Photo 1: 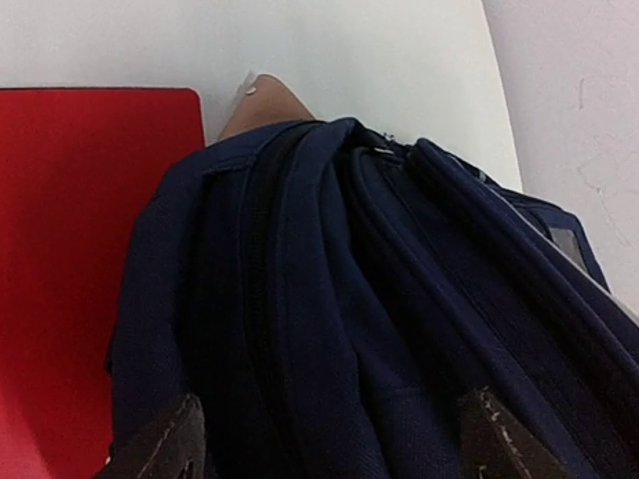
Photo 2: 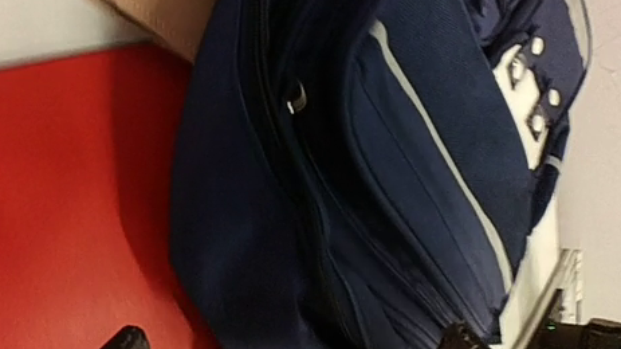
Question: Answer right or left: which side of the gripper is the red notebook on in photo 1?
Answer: Left

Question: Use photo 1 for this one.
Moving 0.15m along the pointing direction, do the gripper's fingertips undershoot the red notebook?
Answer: Nope

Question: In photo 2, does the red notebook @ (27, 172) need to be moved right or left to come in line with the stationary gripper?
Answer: Right

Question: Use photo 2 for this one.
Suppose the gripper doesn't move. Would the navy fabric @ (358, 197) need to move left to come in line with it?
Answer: Yep

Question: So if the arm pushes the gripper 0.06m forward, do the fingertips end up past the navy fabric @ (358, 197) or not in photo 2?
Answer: Nope

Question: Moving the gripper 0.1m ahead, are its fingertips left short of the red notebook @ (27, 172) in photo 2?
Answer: Nope

